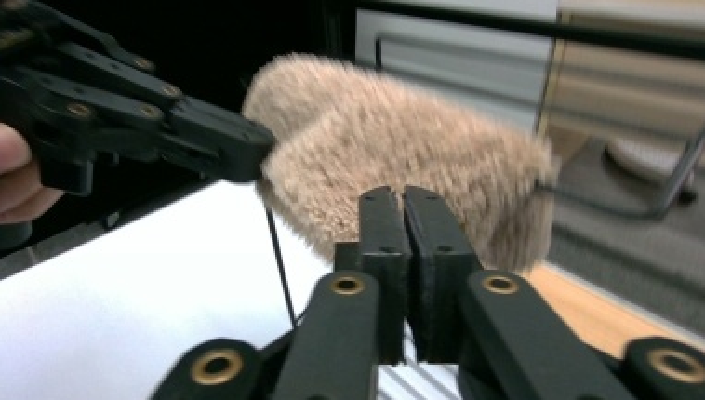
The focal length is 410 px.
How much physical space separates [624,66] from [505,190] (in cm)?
126.1

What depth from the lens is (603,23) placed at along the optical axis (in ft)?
3.49

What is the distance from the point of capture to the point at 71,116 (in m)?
0.14

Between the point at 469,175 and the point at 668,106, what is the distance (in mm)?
1270

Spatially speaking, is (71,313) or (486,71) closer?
(71,313)

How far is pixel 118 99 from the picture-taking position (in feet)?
0.49

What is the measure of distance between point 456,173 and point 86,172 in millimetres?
145

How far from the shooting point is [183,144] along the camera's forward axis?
0.518ft

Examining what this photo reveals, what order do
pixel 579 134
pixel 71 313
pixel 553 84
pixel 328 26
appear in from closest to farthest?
pixel 71 313, pixel 553 84, pixel 328 26, pixel 579 134

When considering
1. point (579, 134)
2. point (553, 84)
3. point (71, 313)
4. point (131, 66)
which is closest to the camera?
point (131, 66)

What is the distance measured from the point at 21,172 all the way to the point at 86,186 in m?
0.03

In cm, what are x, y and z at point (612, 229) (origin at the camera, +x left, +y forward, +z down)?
(-88.7, 135.1, 10.1)

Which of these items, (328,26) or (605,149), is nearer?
(328,26)

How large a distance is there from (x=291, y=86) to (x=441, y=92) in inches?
58.54

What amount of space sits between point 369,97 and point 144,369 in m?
0.35

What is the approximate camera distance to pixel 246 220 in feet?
1.78

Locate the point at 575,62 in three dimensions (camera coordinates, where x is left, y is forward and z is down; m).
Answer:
(-0.679, 1.201, -0.419)

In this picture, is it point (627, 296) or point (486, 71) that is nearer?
point (627, 296)

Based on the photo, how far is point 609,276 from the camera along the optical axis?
119.8 centimetres

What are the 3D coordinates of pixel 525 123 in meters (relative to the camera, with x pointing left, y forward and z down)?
(-0.597, 1.374, -0.264)

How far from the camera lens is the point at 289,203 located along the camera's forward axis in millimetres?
160

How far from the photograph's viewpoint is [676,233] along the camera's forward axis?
131.5 cm

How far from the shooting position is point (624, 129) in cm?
118.8
